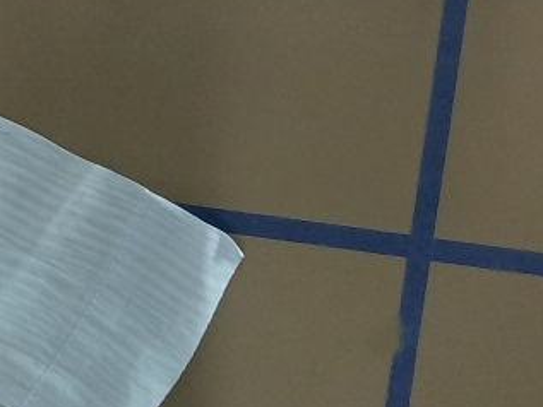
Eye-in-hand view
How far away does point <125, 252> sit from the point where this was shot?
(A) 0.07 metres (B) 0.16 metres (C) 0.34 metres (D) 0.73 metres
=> (C)
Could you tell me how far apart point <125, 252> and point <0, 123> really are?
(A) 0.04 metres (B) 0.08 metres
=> (B)
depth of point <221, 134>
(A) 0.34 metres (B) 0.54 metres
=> (A)
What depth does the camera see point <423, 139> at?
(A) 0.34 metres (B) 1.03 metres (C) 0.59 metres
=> (A)
